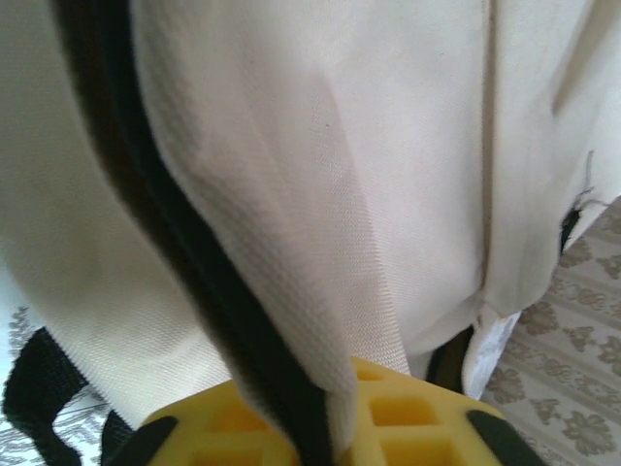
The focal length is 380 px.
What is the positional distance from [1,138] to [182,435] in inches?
3.29

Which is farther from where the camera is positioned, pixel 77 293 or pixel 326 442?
pixel 77 293

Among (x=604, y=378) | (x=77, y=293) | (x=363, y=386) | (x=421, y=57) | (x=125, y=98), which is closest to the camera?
(x=125, y=98)

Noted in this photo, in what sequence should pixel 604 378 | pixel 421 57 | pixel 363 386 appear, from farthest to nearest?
pixel 604 378 > pixel 421 57 > pixel 363 386

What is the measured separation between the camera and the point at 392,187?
152 millimetres

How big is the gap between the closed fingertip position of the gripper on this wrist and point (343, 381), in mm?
40

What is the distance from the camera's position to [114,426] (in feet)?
0.46

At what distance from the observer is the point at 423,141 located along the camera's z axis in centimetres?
15.2

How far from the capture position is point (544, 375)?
2.185 feet

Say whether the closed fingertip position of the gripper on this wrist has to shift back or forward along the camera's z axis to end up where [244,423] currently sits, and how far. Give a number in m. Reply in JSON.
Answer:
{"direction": "back", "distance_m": 0.021}

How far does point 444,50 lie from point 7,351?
6.97 inches

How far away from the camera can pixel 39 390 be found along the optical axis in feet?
0.38

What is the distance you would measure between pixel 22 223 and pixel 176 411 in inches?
2.61

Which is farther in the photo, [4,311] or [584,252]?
[584,252]

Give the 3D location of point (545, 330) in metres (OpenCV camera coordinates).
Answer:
(0.425, 0.177, 0.685)

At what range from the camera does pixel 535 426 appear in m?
0.65

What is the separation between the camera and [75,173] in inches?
3.92

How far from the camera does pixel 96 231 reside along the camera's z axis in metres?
0.10

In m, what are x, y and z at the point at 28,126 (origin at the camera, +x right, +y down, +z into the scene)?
(-0.070, -0.026, 0.092)

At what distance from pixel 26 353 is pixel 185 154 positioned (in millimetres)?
106

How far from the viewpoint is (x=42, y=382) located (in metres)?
0.11

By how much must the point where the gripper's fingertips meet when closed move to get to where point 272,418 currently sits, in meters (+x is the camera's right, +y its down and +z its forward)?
(-0.008, -0.005, -0.034)

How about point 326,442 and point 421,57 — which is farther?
point 421,57

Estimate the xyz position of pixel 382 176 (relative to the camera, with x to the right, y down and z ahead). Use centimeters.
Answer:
(2.7, -2.2, 14.7)

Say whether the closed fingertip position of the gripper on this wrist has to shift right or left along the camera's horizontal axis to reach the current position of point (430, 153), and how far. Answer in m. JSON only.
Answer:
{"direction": "right", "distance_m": 0.046}

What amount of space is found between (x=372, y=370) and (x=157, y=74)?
0.223ft

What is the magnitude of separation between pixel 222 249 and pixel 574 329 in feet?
2.59
